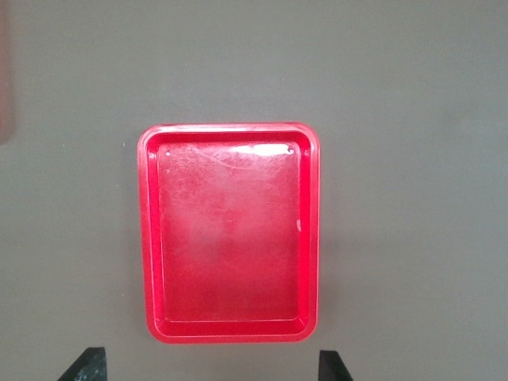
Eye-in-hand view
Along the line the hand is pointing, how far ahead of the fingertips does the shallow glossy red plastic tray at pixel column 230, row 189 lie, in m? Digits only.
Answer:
0.407
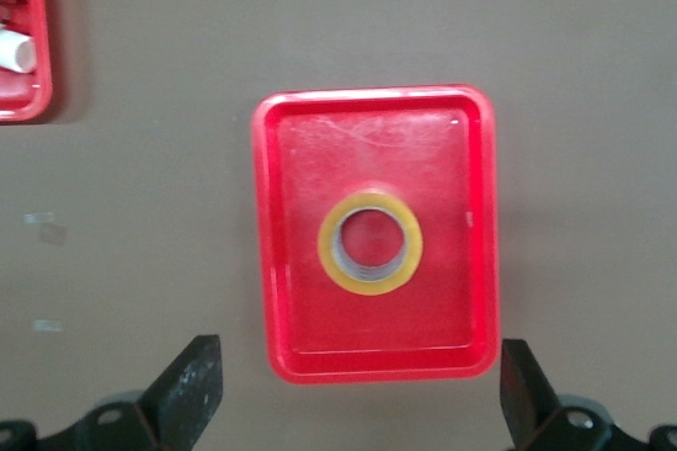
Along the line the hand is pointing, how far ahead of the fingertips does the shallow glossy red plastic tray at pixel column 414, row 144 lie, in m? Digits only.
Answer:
0.397
